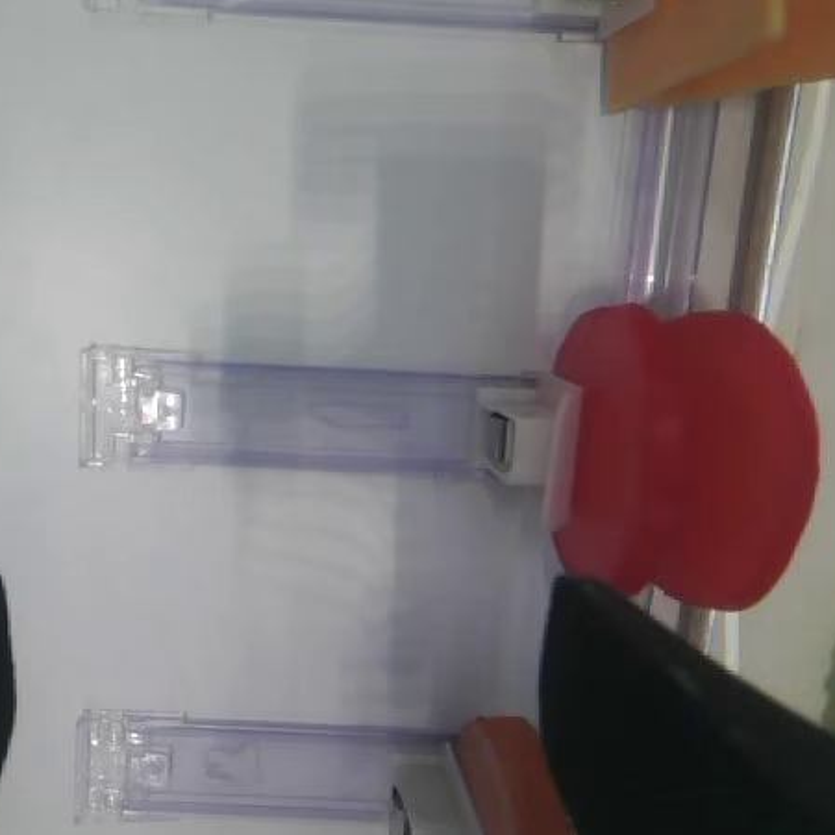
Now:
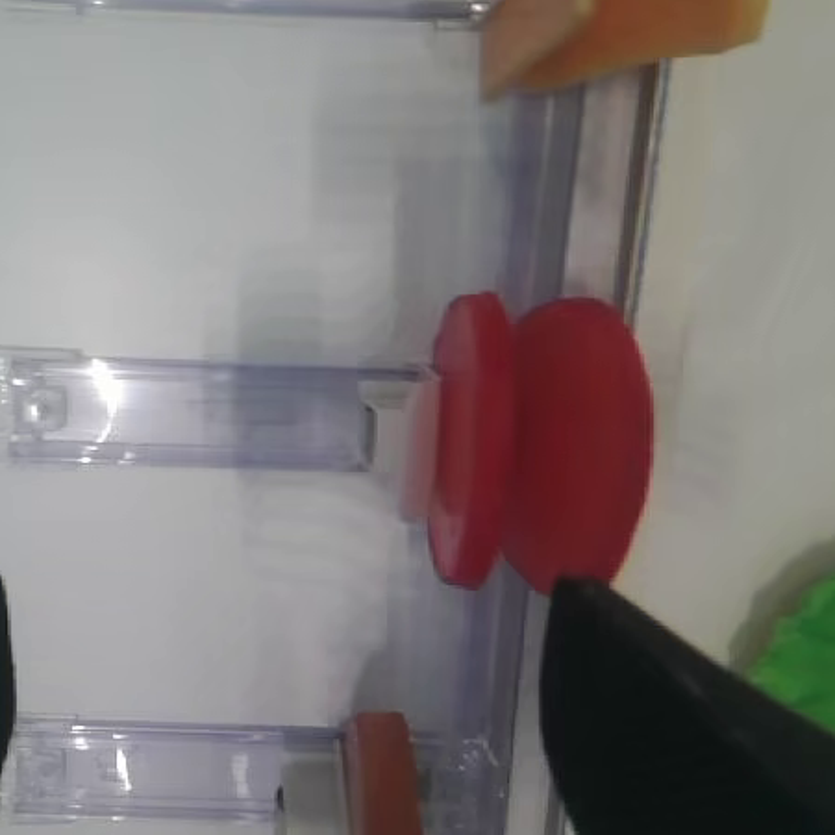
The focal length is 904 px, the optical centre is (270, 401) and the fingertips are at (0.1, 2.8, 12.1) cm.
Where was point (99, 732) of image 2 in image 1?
[209, 730]
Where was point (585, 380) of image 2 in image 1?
[745, 394]
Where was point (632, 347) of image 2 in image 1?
[792, 362]
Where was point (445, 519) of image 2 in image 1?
[583, 529]
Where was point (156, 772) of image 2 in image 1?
[266, 771]
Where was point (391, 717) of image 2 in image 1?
[515, 721]
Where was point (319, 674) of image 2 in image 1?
[429, 678]
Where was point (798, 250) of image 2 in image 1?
out of view
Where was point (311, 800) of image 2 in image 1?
[431, 801]
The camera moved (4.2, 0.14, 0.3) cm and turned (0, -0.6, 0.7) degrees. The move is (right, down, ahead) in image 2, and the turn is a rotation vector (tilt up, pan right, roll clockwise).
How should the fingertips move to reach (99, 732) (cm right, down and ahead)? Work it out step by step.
Match in image 1: (209, 730)
Lens distortion: small
Without the rotation = (209, 730) rotated by (0, 0.6, -0.7) degrees = (223, 730)
Shift in x = 223 - 99 = 124 px
Pixels from centre = 223 - 270 = -47 px
Depth = (focal length * move right - pixels from centre * move ahead) / shift = (904 * 4.2 - (-47) * 0.3) / 124 = (3796.8 - (-14.1)) / 124 = 3810.9 / 124 = 30.7 cm
Right of the camera = (x - centre x) * depth / focal length = (99 - 270) * 30.7 / 904 = -5.8 cm
Down from the camera = (y - centre y) * depth / focal length = (732 - 401) * 30.7 / 904 = 11.2 cm
From the fingertips = (right, down, depth) - fingertips = (-5.8, 11.2, 30.7) - (0.1, 2.8, 12.1) = (-5.9, 8.4, 18.6) cm
Between the fingers? no
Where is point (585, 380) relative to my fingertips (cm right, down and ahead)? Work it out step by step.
Match in image 1: (745, 394)
Lens distortion: small
Without the rotation = (745, 394) rotated by (0, 0.6, -0.7) degrees = (757, 388)
Shift in x = 757 - 585 = 172 px
Pixels from centre = 757 - 270 = 487 px
Depth = (focal length * move right - pixels from centre * move ahead) / shift = (904 * 4.2 - 487 * 0.3) / 172 = (3796.8 - 146.1) / 172 = 3650.7 / 172 = 21.2 cm
Right of the camera = (x - centre x) * depth / focal length = (585 - 270) * 21.2 / 904 = 7.4 cm
Down from the camera = (y - centre y) * depth / focal length = (380 - 401) * 21.2 / 904 = -0.5 cm
From the fingertips = (right, down, depth) - fingertips = (7.4, -0.5, 21.2) - (0.1, 2.8, 12.1) = (7.3, -3.3, 9.1) cm
Between the fingers? no
